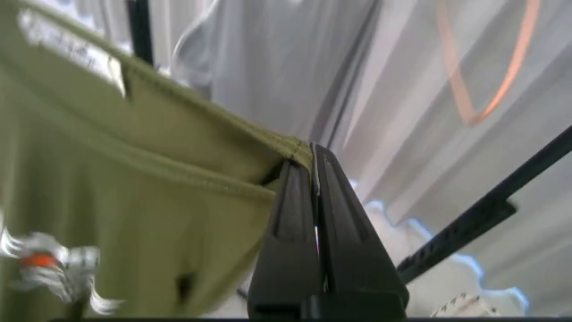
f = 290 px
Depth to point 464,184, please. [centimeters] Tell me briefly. The distance between the lens and point 464,184 is 104.8 centimeters.
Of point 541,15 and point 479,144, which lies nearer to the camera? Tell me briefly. Of point 541,15 and point 479,144, nearest the camera position is point 541,15.
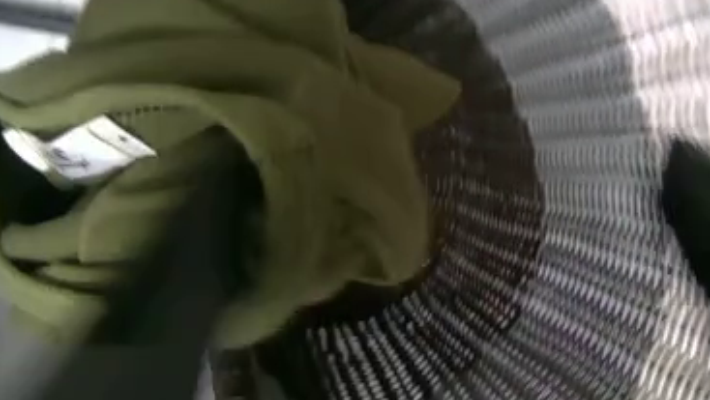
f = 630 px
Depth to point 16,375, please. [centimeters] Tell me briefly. The distance between the lens and point 16,375 is 63.1 centimeters.
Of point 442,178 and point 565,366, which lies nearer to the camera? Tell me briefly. Of point 442,178 and point 565,366, nearest the camera position is point 565,366.
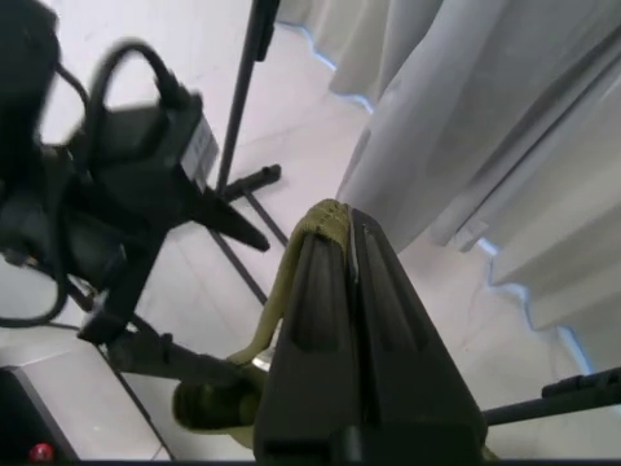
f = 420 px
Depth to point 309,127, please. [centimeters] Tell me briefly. The distance between the lens and point 309,127 is 135.9 centimeters.
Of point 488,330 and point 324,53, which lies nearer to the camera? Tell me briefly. Of point 488,330 and point 324,53, nearest the camera position is point 488,330.
